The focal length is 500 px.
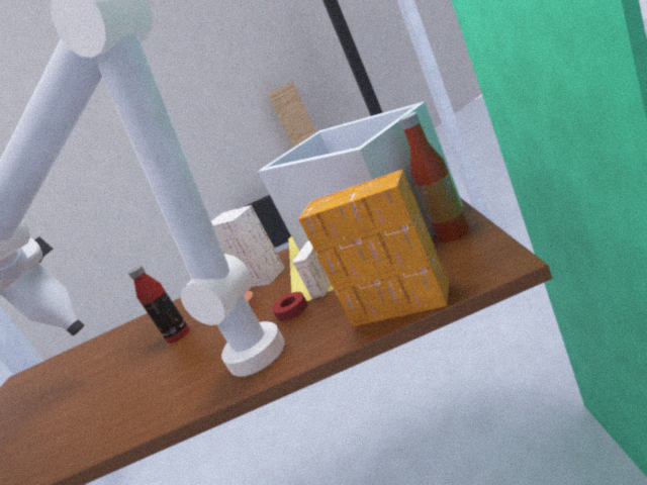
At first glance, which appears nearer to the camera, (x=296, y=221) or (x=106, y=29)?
(x=106, y=29)

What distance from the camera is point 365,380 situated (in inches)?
80.92

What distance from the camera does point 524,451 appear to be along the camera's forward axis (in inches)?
57.38

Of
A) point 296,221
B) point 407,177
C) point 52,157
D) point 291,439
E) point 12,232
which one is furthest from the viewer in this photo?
point 291,439

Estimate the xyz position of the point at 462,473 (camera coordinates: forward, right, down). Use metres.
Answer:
(1.482, 0.409, 0.680)

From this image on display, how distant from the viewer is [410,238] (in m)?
0.687

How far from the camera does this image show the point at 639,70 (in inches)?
24.23

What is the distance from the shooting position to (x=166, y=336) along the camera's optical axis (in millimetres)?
1030

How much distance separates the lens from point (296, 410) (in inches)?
81.77

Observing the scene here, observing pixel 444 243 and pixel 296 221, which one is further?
pixel 296 221

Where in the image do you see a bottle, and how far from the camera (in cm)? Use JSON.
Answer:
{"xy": [42, 299], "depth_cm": 96.5}

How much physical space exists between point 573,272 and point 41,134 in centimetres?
104.2

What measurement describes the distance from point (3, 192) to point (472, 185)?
6.802 feet

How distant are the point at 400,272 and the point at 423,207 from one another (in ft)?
0.785

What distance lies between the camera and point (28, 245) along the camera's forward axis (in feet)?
3.004

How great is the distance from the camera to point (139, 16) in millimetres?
612

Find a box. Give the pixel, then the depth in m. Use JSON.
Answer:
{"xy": [311, 272], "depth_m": 0.897}

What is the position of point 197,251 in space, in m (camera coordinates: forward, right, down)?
(0.723, -0.181, 0.012)

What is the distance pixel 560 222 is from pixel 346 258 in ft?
1.870
